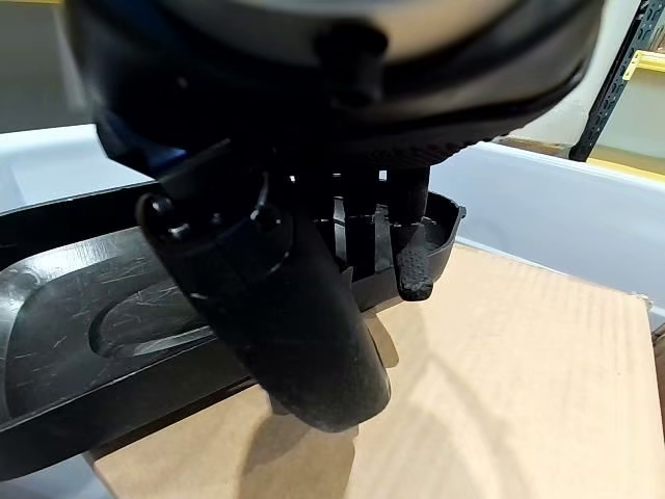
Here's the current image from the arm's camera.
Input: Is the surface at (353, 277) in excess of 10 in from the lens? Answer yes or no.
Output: No
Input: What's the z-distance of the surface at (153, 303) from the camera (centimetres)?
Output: That's 18.1 cm.
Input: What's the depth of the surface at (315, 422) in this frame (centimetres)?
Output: Around 8.4 cm.
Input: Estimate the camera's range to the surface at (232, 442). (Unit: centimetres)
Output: Looks like 12.8 cm.
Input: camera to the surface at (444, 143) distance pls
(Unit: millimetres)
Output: About 61 mm from the camera.
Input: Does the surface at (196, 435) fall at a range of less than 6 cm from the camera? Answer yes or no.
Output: No
